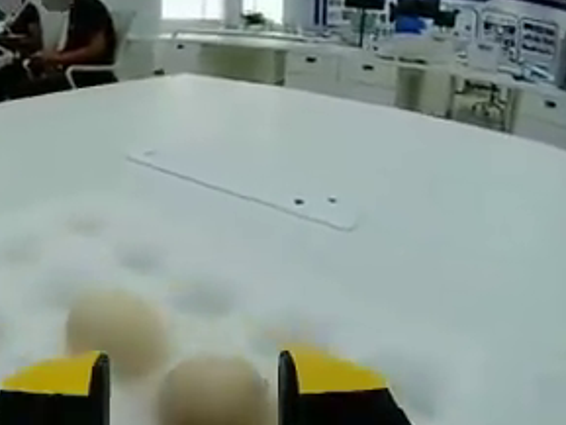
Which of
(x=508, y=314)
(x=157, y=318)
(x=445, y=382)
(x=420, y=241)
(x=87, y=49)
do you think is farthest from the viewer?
(x=87, y=49)

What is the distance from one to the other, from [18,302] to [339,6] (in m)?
6.173

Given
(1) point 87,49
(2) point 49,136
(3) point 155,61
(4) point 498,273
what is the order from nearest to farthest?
(4) point 498,273 → (2) point 49,136 → (1) point 87,49 → (3) point 155,61

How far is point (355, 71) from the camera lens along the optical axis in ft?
8.211

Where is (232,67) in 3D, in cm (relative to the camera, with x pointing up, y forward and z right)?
(119.1, 324.2, -39.7)

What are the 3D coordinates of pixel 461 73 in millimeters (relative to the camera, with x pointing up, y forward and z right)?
(863, 2469, 1228)

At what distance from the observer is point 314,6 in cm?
606.5

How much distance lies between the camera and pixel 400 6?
4.870 metres

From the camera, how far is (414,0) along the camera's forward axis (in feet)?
15.593

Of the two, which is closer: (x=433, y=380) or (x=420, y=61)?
(x=433, y=380)

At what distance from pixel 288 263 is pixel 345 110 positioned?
1.896ft

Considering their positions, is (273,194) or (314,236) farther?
(273,194)

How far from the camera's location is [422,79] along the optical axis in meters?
2.755

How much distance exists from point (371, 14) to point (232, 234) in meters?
5.978

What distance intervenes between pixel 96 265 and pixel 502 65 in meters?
3.324

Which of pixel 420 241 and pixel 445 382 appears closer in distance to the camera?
pixel 445 382

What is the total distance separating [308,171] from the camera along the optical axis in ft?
1.543

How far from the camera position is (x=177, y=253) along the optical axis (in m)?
0.247

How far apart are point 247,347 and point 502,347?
15.9cm

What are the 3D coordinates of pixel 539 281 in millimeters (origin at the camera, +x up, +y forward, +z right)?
(-61, 289, 213)

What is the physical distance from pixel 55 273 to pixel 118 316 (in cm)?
7.6

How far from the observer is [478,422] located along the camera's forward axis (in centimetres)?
17.2

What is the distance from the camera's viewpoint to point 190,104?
0.749 m
